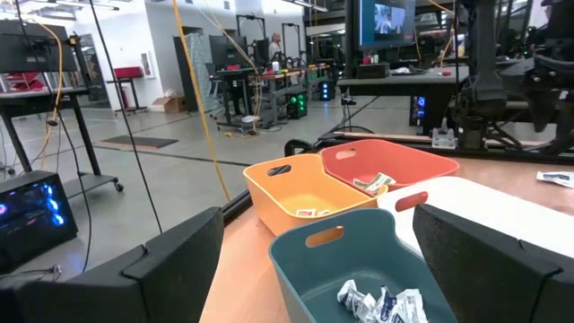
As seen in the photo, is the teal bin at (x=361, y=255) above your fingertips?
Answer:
No.
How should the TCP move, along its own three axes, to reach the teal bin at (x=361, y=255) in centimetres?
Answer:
7.4 centimeters right, 15.9 centimeters down, 18.6 centimeters forward.
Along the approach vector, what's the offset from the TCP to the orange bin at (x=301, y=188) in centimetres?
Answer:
38.8 centimeters.
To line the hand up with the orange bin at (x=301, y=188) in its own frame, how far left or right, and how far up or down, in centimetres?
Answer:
1.1 centimeters right, 16.7 centimeters down.
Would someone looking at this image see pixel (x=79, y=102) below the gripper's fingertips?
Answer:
No.
